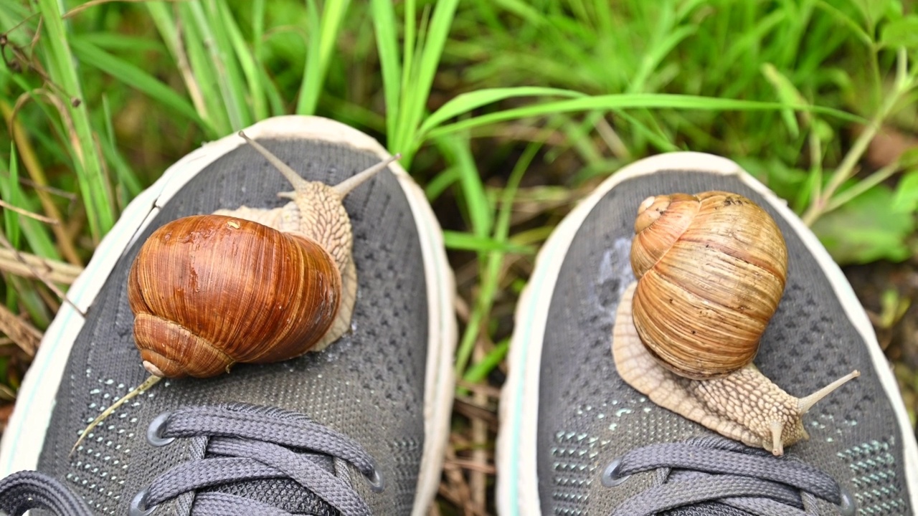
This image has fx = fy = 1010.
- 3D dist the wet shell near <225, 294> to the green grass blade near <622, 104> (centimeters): 10.3
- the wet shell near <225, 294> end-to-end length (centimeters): 4.3
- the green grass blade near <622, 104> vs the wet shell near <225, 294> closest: wet shell
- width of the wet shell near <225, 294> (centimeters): 3.0
